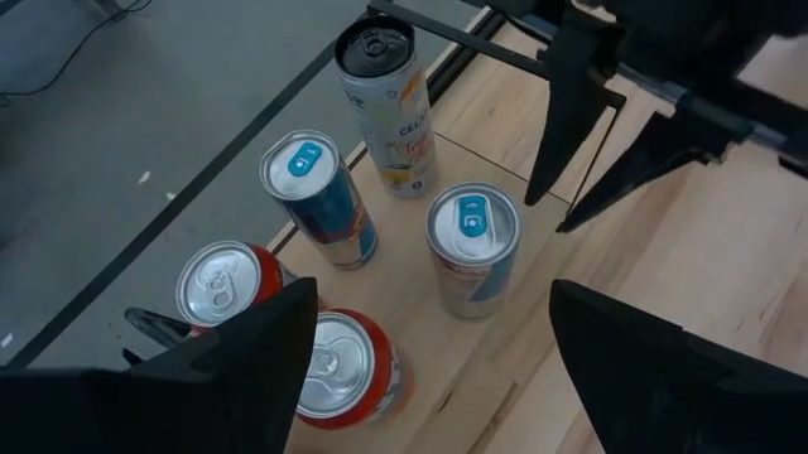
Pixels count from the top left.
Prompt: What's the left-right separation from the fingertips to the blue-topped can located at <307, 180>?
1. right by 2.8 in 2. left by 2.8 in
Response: 2. left by 2.8 in

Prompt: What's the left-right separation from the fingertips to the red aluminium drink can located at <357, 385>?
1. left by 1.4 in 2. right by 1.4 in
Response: 1. left by 1.4 in

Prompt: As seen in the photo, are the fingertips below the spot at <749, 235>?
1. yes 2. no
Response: 1. yes

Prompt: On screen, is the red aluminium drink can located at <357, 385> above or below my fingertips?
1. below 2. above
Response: 1. below

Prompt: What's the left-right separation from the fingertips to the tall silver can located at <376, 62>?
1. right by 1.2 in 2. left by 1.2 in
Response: 2. left by 1.2 in

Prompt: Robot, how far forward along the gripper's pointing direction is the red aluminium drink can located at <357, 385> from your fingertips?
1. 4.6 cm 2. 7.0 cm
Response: 2. 7.0 cm

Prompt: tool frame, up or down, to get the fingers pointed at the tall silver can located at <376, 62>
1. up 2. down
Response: 1. up

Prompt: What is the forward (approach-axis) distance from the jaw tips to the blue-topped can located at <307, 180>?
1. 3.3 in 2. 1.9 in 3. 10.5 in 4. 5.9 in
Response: 4. 5.9 in

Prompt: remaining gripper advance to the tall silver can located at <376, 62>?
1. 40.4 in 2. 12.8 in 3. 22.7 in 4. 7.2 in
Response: 4. 7.2 in

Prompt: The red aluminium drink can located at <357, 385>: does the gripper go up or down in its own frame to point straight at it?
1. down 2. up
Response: 1. down

